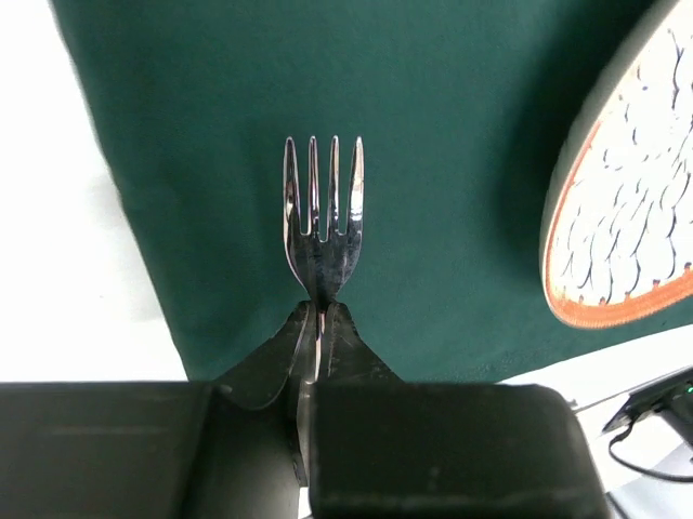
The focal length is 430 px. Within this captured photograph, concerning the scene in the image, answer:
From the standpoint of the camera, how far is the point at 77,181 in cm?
12.3

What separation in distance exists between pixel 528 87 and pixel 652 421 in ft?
2.09

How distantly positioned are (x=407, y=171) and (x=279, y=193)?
0.05 metres

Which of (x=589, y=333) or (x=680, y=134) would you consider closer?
(x=680, y=134)

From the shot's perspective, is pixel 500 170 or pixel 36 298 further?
pixel 500 170

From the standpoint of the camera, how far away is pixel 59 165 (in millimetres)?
119

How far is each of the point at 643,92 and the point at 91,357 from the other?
0.802 feet

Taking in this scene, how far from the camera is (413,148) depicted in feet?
0.51

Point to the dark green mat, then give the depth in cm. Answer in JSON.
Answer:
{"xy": [433, 162], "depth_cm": 16.3}

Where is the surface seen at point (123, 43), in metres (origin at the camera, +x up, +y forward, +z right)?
(0.054, 0.104, -0.053)

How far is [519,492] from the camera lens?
28 mm

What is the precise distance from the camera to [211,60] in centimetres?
11.3

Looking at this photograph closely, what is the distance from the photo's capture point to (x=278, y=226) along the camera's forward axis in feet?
0.51

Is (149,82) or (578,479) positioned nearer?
(578,479)

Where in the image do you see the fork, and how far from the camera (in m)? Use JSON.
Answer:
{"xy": [324, 260], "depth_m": 0.129}

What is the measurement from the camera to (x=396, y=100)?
0.14m

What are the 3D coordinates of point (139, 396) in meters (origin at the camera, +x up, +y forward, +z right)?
(-0.010, 0.032, -0.015)

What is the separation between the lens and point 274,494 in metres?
0.07

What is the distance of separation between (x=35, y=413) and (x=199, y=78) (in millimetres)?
105
